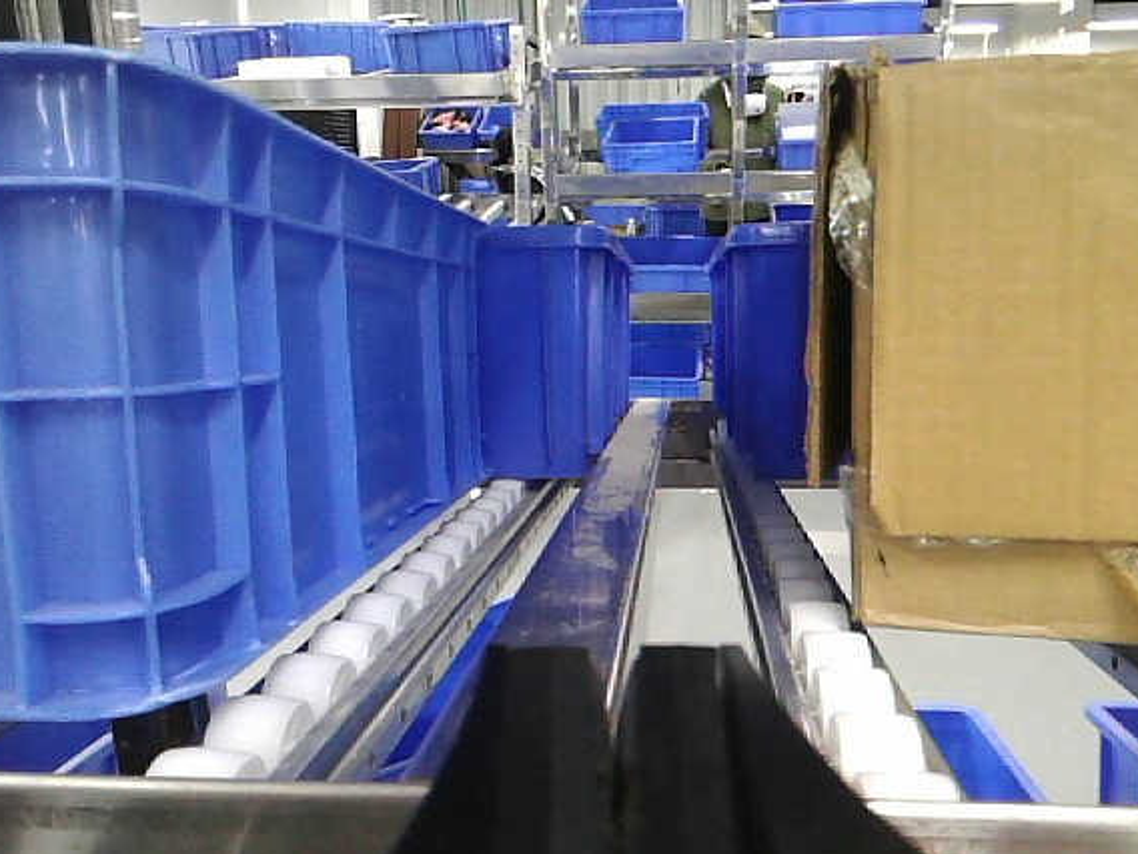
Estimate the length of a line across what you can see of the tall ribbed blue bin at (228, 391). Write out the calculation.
True span ≈ 15.9 cm
Edges: (228, 93), (228, 676)
Apparent span = 676 − 93 = 583 px
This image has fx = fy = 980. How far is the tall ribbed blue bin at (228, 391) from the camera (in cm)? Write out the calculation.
Distance = focal length × true span ÷ apparent span = 980 × 15.9 ÷ 583 = 26.7 cm
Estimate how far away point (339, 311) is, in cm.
35.5
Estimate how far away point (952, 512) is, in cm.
32.6
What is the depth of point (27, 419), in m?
0.239
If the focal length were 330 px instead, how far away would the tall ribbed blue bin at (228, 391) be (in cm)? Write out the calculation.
Distance = focal length × true span ÷ apparent span = 330 × 15.9 ÷ 583 = 9.0 cm
